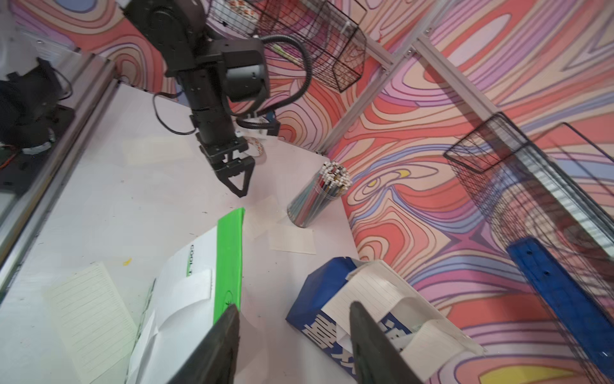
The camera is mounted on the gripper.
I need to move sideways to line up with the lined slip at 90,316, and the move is 30 cm to the left.
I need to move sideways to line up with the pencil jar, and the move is 7 cm to the right.
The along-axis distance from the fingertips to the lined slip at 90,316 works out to 14 cm.
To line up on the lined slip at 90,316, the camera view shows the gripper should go down.
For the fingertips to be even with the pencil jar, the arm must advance 39 cm.
